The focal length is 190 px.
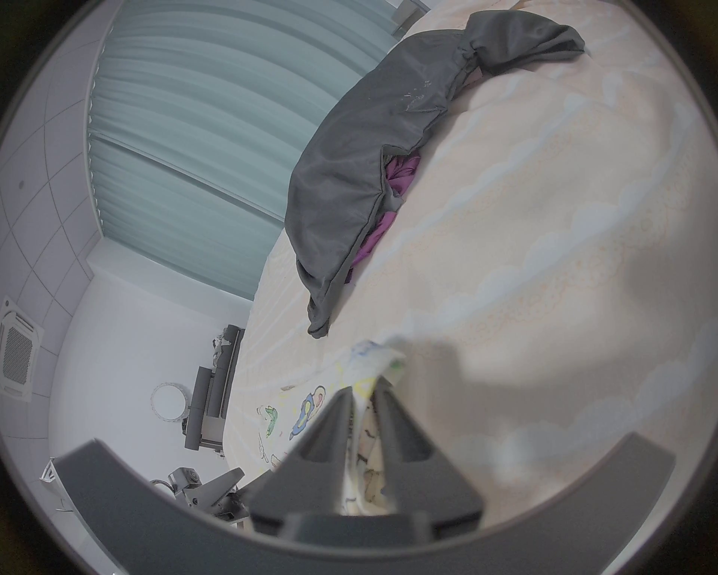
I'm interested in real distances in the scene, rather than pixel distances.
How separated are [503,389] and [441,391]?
0.109ft

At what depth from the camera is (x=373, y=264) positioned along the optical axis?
0.620ft

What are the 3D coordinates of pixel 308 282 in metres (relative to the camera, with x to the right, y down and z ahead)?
(-0.056, -0.006, 0.214)

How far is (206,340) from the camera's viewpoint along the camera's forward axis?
2.210 metres

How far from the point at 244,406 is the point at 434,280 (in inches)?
26.59

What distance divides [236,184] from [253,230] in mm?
454

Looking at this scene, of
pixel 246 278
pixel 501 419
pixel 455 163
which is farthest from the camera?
pixel 246 278

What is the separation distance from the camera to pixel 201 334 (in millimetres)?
2198

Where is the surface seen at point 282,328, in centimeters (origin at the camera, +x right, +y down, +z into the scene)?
(-15.8, 8.3, 38.3)

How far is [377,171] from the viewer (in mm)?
163

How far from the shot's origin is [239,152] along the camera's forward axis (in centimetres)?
107.0

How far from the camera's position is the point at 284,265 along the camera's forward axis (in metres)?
0.643

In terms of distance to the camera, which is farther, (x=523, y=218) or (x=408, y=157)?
(x=408, y=157)

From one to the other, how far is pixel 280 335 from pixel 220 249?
195.4cm

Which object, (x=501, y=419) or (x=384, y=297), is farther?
(x=384, y=297)

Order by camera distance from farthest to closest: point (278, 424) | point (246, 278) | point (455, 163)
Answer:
point (246, 278) → point (278, 424) → point (455, 163)

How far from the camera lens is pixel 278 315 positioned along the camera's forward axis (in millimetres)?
463

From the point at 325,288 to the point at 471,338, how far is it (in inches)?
5.67

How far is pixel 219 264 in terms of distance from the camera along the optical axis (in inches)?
75.99

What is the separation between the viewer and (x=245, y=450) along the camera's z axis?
0.363 meters

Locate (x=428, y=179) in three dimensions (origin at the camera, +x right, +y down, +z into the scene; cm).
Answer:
(6.6, -10.2, 16.3)

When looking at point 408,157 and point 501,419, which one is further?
point 408,157

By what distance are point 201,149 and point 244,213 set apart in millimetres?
647
